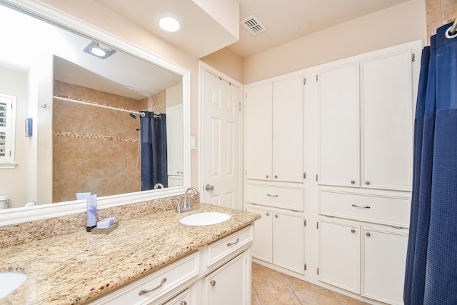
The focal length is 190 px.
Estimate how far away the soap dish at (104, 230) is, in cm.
105.4
